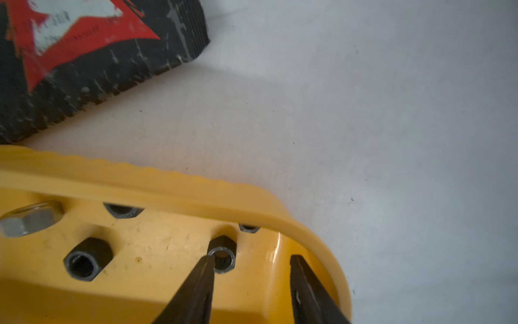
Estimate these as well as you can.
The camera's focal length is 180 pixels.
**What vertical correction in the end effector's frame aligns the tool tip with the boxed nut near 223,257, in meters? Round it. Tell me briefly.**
Shift 0.03 m down.

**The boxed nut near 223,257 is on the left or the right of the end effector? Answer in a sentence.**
To center on the boxed nut near 223,257, the arm must translate left.

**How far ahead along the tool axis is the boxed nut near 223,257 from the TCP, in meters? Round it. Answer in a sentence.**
Moving straight along its axis, the tool tip reaches the level of the boxed nut near 223,257 after 0.03 m.

